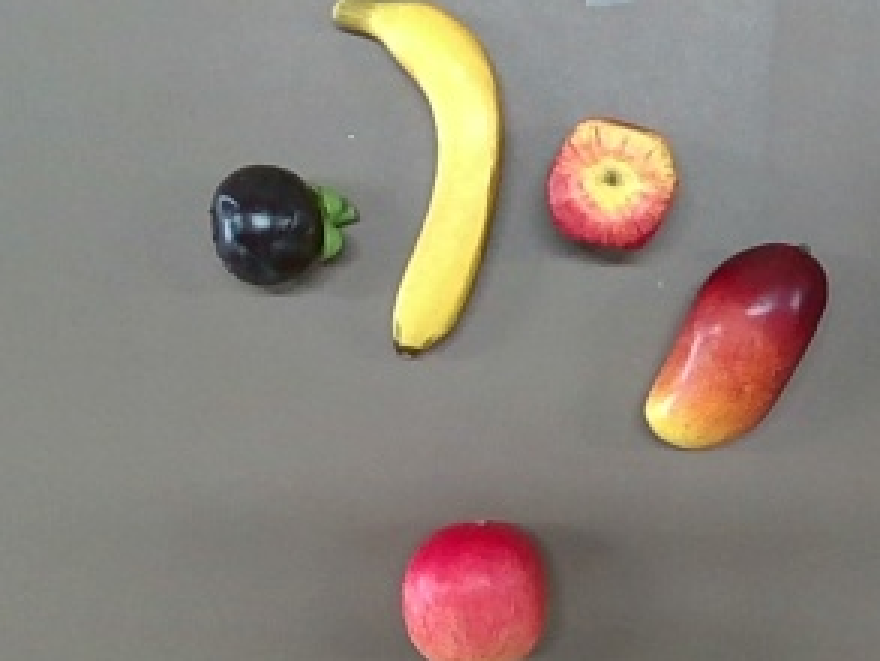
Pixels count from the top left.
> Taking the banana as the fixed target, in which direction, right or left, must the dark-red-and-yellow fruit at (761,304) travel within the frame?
Left
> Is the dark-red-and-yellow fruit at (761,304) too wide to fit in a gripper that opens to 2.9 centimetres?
Yes
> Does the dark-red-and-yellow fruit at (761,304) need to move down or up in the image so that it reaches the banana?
Up
